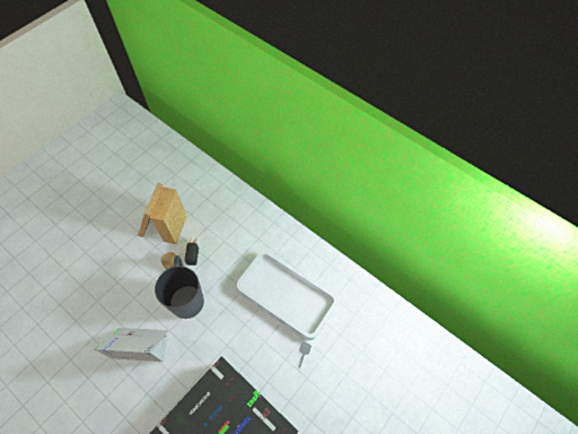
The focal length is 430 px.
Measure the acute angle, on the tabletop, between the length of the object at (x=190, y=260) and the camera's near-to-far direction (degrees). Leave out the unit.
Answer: 0
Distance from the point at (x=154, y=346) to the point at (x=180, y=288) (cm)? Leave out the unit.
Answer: 15.4
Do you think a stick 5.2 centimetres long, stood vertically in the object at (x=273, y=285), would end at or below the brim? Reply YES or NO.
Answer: NO
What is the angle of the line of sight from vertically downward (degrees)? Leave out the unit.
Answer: 28
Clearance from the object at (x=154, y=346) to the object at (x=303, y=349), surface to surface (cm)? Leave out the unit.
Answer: 27.8
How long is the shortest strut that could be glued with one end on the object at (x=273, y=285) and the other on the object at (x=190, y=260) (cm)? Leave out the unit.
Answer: 10.9
